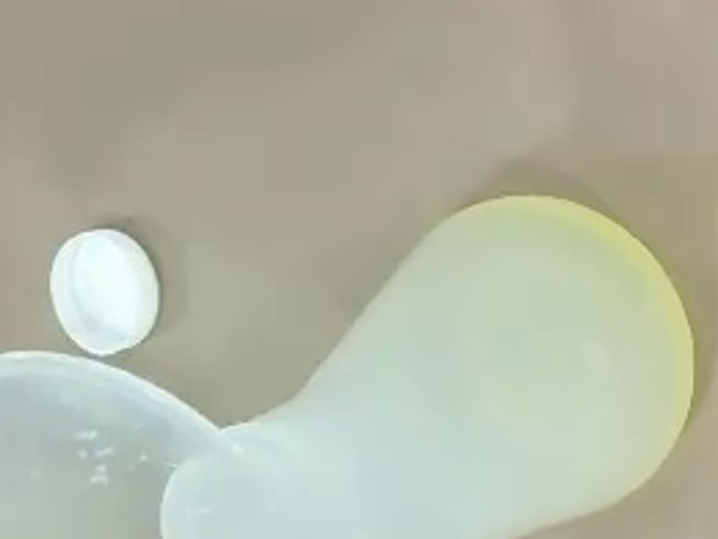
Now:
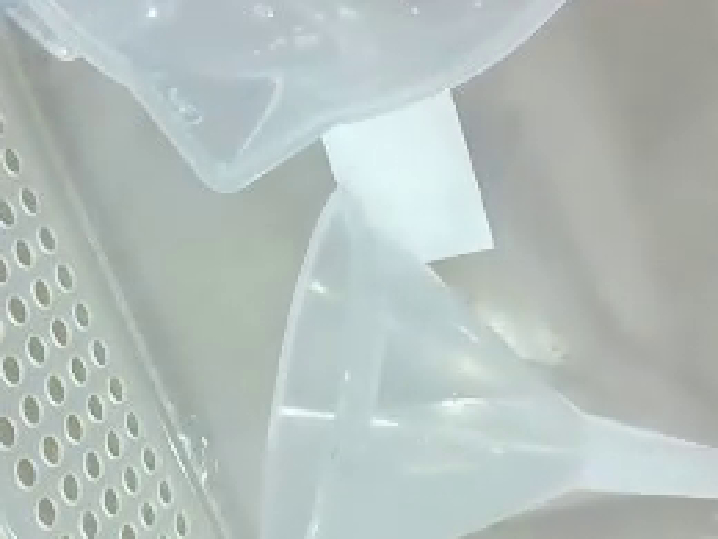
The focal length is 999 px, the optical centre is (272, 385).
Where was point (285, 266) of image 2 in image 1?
out of view
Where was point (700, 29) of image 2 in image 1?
out of view
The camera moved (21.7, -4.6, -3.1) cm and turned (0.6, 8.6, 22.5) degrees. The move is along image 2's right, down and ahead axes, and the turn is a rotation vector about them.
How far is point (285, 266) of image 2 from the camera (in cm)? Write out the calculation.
Same point in image 1: out of view, so can't triangulate
Depth by eye ~ 27.4 cm
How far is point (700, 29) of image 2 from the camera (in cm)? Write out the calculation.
Same point in image 1: out of view, so can't triangulate
Depth by eye ~ 21.3 cm
